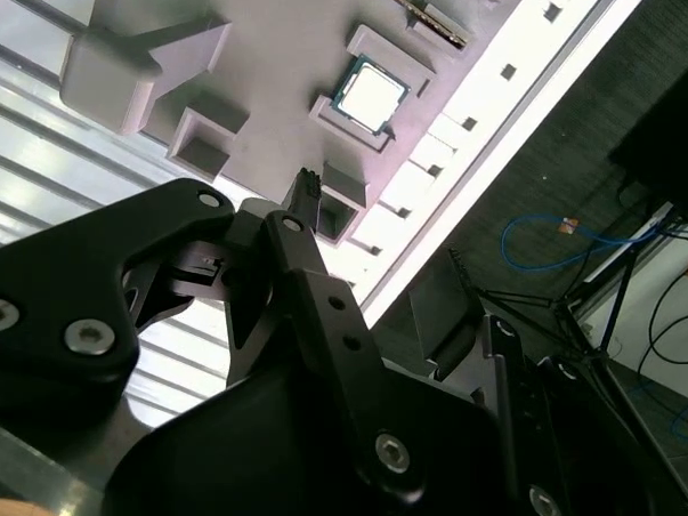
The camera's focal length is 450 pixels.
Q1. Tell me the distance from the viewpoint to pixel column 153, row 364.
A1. Around 43.9 centimetres

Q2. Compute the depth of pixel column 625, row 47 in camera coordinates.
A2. Around 103.6 centimetres

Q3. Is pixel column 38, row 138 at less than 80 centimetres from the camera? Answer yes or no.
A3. Yes

